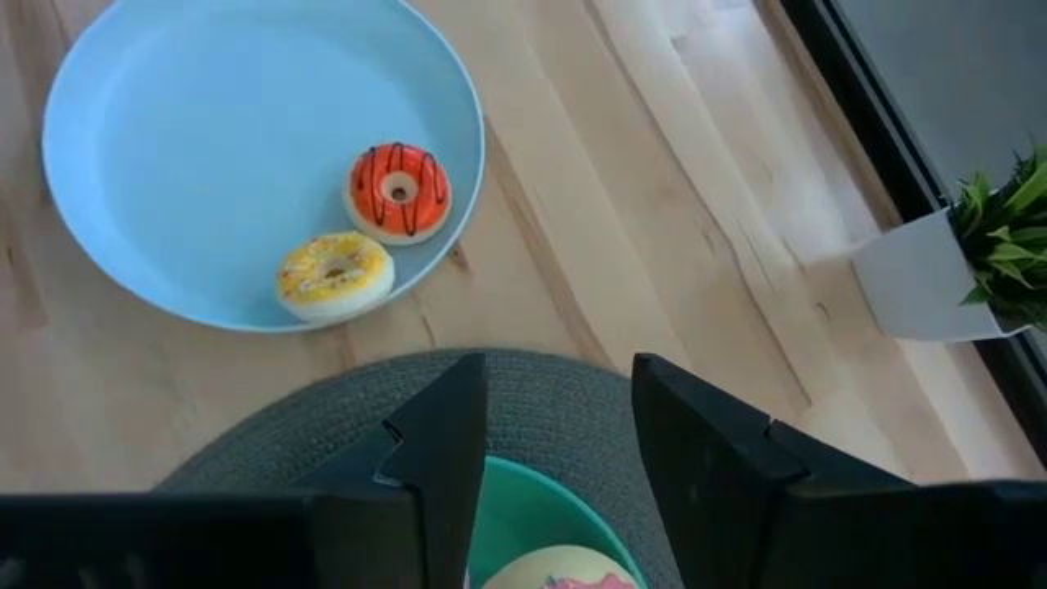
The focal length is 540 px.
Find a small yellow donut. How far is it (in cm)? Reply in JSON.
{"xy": [336, 275], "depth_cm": 21.6}
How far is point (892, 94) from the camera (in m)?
0.35
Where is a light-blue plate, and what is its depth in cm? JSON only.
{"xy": [223, 100], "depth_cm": 25.5}
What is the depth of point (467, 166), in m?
0.27
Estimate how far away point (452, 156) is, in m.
0.27
